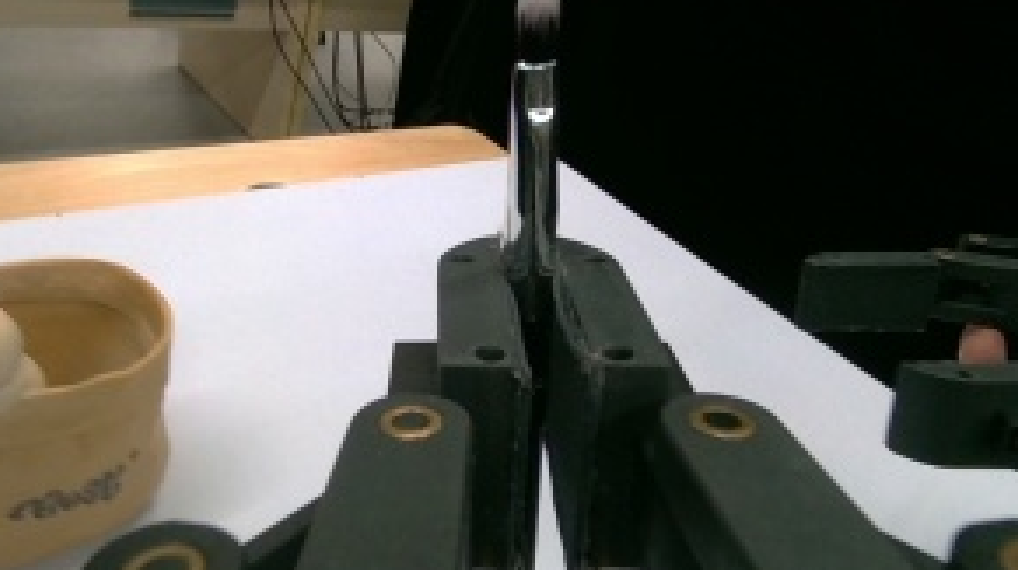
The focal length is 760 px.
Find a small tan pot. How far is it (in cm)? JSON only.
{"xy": [15, 484], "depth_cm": 22.3}
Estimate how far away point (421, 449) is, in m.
0.07
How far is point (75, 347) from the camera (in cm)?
27.3
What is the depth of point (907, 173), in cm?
107.3
